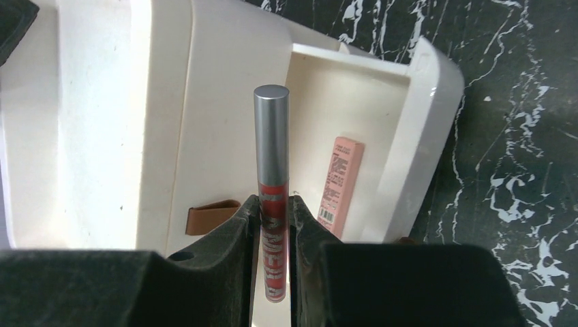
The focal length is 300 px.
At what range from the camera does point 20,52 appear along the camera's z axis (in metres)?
0.234

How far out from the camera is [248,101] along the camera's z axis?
189 millimetres

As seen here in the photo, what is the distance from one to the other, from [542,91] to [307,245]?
10.37 inches

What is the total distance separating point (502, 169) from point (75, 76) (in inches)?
14.10

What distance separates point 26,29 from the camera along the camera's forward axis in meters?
0.223

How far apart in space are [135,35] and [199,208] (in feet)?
0.344

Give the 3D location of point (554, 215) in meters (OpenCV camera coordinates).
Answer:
(0.216, 0.040, 0.238)

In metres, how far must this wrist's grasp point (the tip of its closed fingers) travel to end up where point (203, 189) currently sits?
0.062

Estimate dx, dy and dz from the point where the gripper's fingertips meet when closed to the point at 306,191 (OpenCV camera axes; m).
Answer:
(0.024, 0.006, 0.137)

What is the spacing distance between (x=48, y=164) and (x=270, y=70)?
0.784ft

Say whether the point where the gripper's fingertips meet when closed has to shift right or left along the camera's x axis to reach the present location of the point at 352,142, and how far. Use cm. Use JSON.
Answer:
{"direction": "right", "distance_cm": 5.8}

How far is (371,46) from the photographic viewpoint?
1.051 feet

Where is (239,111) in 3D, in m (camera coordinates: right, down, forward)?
(-0.032, -0.035, 0.187)

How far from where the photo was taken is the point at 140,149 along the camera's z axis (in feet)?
0.490

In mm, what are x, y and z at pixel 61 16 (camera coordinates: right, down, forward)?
(-180, -119, 231)

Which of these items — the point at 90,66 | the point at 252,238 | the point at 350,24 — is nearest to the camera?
the point at 252,238

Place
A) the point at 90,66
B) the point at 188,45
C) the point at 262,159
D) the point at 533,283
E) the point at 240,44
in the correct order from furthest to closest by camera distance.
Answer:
the point at 533,283 > the point at 90,66 > the point at 240,44 > the point at 188,45 > the point at 262,159

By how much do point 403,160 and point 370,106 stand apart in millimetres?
86

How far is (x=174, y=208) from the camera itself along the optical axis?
0.177 metres

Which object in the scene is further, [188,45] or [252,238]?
[188,45]

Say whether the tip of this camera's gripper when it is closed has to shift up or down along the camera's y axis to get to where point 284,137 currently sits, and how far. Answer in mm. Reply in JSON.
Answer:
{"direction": "up", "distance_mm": 29}

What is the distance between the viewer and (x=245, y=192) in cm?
22.1

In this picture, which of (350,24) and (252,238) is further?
(350,24)

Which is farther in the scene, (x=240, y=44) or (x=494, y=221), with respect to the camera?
(x=494, y=221)

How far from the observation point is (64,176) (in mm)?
275

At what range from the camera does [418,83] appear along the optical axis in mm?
153
